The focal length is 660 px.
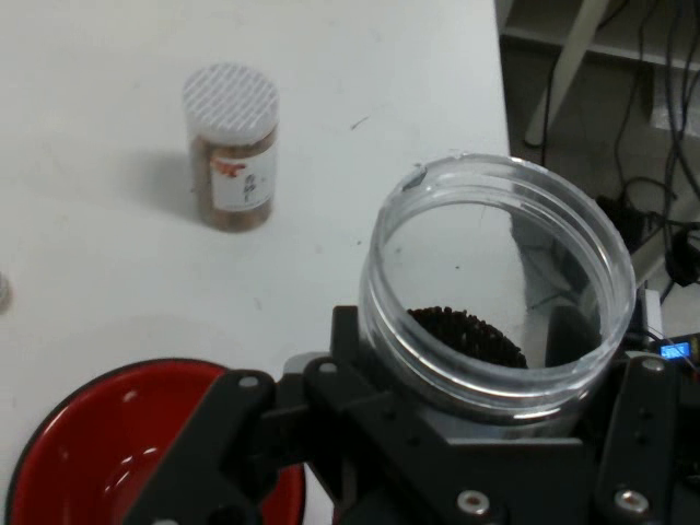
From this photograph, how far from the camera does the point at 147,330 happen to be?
471 millimetres

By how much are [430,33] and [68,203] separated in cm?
40.4

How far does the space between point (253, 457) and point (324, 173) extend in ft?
1.49

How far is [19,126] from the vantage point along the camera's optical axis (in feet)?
1.83

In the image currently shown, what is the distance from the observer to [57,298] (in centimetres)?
47.6

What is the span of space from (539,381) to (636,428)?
29mm

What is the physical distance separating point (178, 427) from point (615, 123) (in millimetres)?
1309

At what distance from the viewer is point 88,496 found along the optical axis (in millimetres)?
393

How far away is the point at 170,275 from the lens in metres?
0.50

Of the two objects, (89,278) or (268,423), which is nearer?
(268,423)

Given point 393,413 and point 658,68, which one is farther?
point 658,68

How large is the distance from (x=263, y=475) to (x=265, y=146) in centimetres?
34.6

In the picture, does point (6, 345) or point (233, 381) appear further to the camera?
point (6, 345)

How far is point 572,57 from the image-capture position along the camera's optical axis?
1222 mm

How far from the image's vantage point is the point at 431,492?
0.10 m

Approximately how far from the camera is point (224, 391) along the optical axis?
13.5 centimetres

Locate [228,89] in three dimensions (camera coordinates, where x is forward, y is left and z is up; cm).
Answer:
(45.1, 8.3, 11.7)

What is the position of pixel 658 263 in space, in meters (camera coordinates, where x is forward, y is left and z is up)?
(0.872, -0.402, -0.002)

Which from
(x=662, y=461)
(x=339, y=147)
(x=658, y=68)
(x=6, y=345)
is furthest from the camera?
(x=658, y=68)

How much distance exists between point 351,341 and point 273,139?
0.32 meters

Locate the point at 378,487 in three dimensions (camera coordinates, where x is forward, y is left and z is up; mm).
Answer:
(109, -5, -37)

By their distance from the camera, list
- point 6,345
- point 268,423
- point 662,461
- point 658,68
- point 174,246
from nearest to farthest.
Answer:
1. point 662,461
2. point 268,423
3. point 6,345
4. point 174,246
5. point 658,68

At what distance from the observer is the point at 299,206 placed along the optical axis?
0.55 metres
